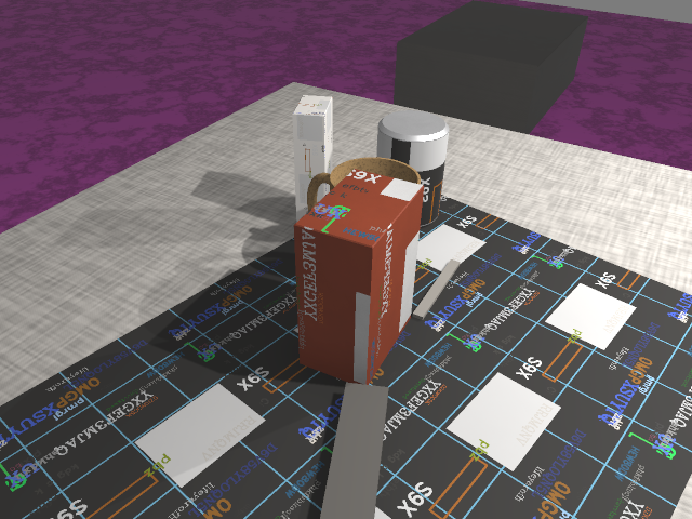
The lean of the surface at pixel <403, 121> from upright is 90°.
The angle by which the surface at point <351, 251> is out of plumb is 0°.
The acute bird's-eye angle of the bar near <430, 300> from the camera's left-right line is 61°.
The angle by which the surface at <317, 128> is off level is 90°.
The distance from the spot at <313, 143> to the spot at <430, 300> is 19.3 centimetres.
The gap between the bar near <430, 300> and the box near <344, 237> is 0.3 centimetres.
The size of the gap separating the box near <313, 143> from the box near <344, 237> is 11.8 centimetres.
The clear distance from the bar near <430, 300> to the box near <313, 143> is 13.9 centimetres.
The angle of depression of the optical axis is 36°.
